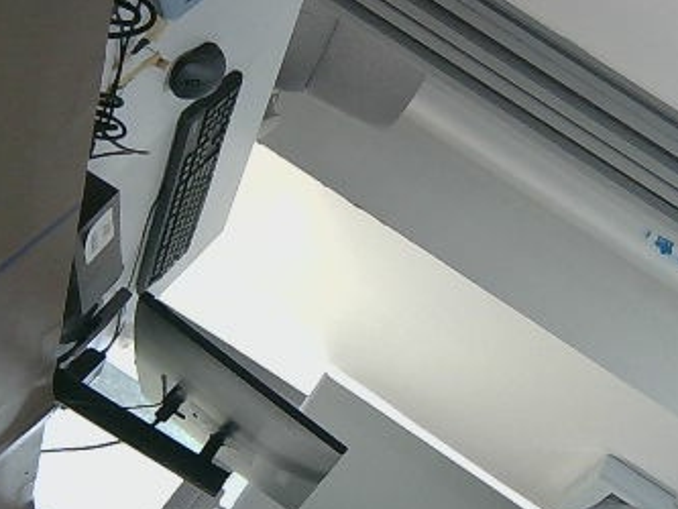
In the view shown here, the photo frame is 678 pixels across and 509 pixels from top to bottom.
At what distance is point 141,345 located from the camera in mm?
1298

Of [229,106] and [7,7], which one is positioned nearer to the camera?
[7,7]

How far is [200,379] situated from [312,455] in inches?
6.98

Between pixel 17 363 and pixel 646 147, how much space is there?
0.732 meters

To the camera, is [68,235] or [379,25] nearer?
[379,25]

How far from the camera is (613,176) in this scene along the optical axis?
1.913 feet

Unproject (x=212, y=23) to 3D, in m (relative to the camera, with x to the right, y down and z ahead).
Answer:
(-0.160, -0.296, 1.239)

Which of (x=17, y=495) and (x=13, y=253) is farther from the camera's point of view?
(x=17, y=495)

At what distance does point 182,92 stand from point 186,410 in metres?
0.467

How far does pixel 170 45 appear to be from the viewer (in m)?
1.164

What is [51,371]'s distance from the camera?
116.0 centimetres

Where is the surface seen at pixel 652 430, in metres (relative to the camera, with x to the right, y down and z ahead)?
(0.862, 0.486, 2.535)

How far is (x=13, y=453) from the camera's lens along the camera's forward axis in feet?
3.994

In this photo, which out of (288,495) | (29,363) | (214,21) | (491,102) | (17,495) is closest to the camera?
(491,102)

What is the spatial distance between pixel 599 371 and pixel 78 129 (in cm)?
195.2

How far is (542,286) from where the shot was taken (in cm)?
256.4

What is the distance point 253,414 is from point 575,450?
1.783 meters

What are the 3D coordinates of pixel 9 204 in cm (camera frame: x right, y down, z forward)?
(-26.4, -4.0, 79.3)

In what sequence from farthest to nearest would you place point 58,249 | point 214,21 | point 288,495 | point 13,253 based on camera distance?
point 288,495, point 214,21, point 58,249, point 13,253

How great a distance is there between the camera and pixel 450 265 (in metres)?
2.524

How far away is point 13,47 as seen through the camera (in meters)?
0.659

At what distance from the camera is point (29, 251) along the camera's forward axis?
0.887 m

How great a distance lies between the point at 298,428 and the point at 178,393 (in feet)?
0.885
